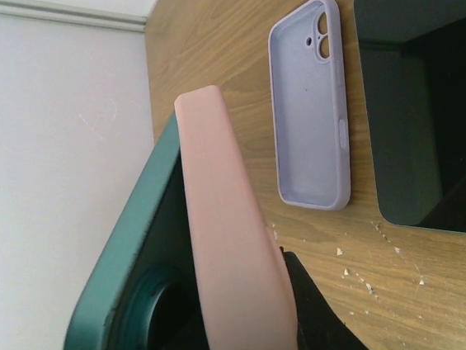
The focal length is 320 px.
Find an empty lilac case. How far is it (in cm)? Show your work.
Position in the image: (314, 101)
Edges: (302, 5), (317, 209)
Size in pixels = √((317 − 302)² + (209 − 5)²) = 205 px
True size ≈ 15.2 cm
Distance = focal length × true size / size in pixels = 320 × 15.2 / 205 = 23.7 cm
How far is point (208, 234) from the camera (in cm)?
5.3
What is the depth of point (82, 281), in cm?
65.1
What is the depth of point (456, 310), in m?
0.169
